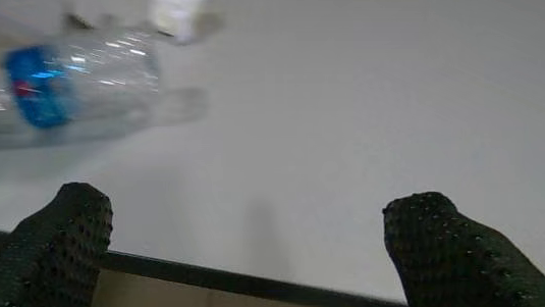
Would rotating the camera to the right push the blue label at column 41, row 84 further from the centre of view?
Yes.
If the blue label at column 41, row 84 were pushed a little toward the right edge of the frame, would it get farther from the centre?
No.
